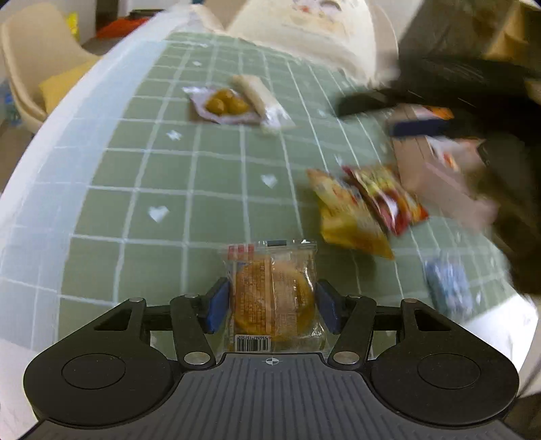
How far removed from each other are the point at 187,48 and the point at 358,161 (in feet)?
1.160

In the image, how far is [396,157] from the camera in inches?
13.22

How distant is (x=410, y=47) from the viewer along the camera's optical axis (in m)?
1.282

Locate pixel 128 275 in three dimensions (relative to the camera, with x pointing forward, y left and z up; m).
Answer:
(0.158, 0.101, -0.035)

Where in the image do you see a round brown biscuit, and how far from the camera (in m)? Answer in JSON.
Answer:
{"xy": [274, 294], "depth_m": 0.123}

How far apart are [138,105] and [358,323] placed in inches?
12.00

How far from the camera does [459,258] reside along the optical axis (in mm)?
278

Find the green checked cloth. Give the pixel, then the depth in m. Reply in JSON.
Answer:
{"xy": [162, 169], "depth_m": 0.211}

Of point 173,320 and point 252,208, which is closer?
point 173,320

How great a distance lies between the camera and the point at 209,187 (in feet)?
0.710

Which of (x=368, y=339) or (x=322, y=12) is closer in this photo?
(x=368, y=339)

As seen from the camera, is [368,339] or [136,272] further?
[136,272]

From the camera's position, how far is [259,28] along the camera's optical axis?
0.422 metres

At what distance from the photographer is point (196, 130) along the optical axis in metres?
0.248

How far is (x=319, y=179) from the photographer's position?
0.777 feet

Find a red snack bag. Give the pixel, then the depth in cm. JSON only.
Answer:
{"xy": [389, 200], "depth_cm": 25.2}

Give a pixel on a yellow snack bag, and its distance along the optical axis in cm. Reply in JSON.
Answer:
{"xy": [348, 217], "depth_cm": 21.8}

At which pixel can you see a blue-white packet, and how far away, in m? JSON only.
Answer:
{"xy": [450, 288], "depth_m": 0.225}

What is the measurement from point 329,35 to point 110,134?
0.485 m

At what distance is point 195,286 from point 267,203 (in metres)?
0.098

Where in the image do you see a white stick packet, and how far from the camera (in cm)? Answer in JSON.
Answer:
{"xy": [260, 102], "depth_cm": 28.0}

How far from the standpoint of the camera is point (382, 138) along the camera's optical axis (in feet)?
1.185

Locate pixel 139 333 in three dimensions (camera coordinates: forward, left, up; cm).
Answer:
(6.6, 4.1, -3.3)
